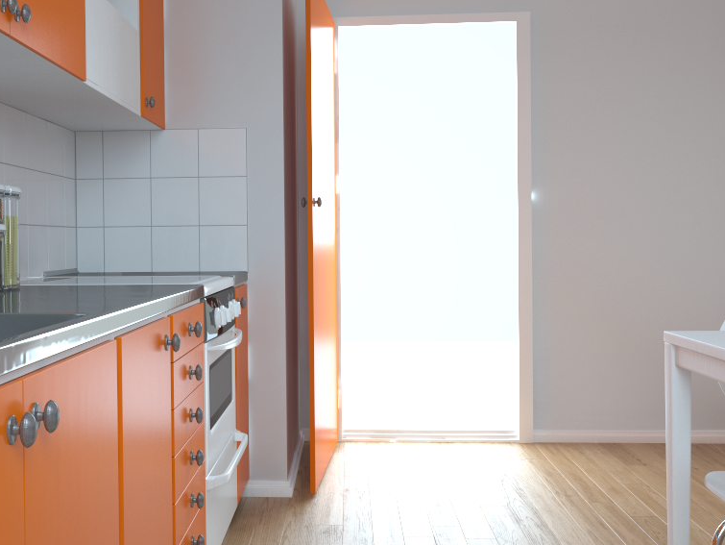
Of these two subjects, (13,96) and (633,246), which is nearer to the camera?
(13,96)

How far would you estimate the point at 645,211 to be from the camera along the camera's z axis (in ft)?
13.7

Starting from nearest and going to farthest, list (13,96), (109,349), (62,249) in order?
(109,349) < (13,96) < (62,249)

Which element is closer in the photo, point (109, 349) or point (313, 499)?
point (109, 349)

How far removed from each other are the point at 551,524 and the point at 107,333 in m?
2.11

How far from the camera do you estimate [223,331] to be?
8.17 feet

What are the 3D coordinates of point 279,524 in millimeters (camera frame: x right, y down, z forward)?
(-287, 869, 2949)

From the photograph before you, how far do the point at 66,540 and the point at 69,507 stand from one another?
0.04 meters

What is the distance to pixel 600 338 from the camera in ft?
13.8

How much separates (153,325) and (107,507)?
1.39 ft

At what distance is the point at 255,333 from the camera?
3.26 meters

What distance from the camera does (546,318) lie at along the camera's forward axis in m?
4.19

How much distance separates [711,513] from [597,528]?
47 centimetres

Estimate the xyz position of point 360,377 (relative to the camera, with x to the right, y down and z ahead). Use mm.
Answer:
(-38, 1579, 12943)

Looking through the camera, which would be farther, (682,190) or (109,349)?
(682,190)

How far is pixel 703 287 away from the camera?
13.8 ft

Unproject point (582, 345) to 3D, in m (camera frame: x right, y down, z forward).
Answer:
(1.05, 0.35, 4.20)

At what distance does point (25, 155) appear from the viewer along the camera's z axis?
107 inches

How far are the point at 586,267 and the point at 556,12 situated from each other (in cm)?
123

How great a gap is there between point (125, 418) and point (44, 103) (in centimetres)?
146

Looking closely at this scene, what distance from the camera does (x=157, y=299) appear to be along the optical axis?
1.70m

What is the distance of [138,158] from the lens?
3218mm

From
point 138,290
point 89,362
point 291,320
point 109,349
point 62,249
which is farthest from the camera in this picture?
point 291,320
